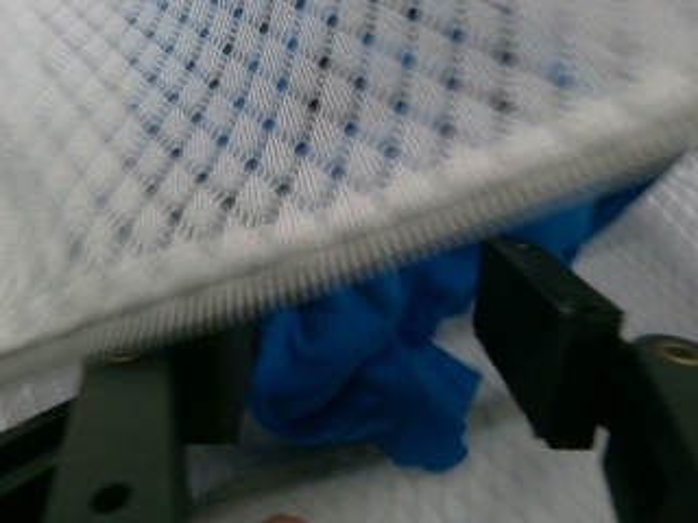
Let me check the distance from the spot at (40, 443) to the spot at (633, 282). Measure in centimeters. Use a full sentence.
The segment joining the spot at (40, 443) and the spot at (633, 282) has a length of 17.9 centimeters.
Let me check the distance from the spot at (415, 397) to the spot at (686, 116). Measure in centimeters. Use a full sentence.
The segment joining the spot at (415, 397) and the spot at (686, 116) has a length of 6.9 centimeters.
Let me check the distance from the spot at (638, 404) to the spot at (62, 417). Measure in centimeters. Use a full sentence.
The segment joining the spot at (638, 404) and the spot at (62, 417) has a length of 8.0 centimeters.
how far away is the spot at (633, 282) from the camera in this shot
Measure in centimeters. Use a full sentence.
In camera coordinates, the spot at (633, 282) has a depth of 17.0 centimeters.
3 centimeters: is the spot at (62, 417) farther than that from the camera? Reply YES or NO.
YES
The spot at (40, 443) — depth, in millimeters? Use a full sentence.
Along the camera's viewing axis, the spot at (40, 443) is 63 millimeters out.
